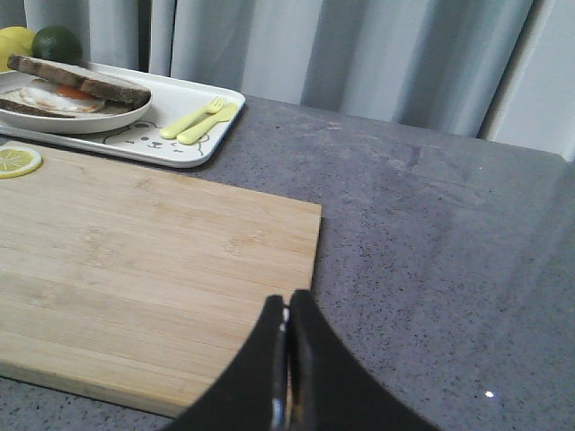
Operator: quick q: the spot at (x=429, y=389) under 50 cm from the cam?
A: No
B: Yes
Robot: B
Operator: Identify the one closer to the camera: the spot at (x=178, y=374) or the spot at (x=287, y=198).
A: the spot at (x=178, y=374)
B: the spot at (x=287, y=198)
Robot: A
Operator: Could you check which is nearer to the camera, the spot at (x=38, y=97) or the spot at (x=296, y=88)?
A: the spot at (x=296, y=88)
B: the spot at (x=38, y=97)
Robot: B
Operator: Tell me the distance between the spot at (x=523, y=250) and the spot at (x=287, y=198).
A: 25.0 cm
B: 12.0 cm
Robot: A
Operator: Range to the spot at (x=523, y=250)?
A: 21.4 cm
B: 46.2 cm
Robot: B
